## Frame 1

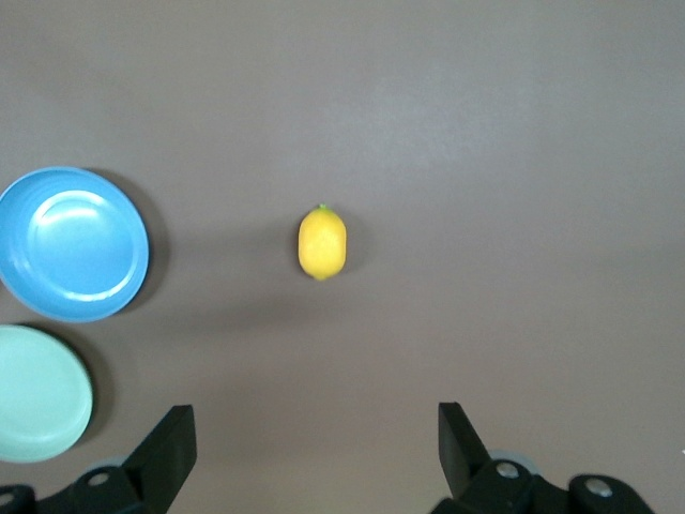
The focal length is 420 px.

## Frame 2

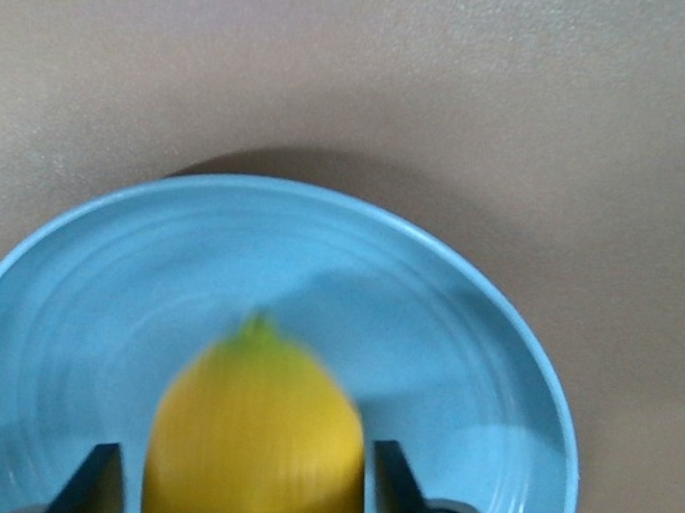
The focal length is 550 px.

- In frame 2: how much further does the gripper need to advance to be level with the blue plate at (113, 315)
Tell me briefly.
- Approx. 1.1 inches.
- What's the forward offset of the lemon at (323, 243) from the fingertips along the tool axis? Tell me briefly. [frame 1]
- 13.3 inches along the approach axis.
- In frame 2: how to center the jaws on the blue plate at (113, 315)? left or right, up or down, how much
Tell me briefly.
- Shift it 1.9 inches left and 1.5 inches up.
